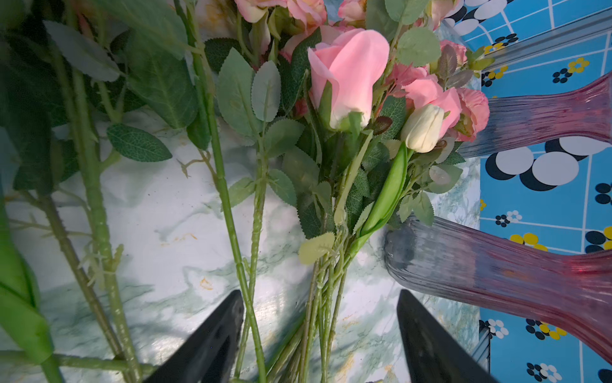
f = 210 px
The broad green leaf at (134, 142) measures 1.8 cm across.
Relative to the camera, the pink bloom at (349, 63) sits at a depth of 14.4 cm.
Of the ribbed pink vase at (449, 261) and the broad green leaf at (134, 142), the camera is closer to the broad green leaf.
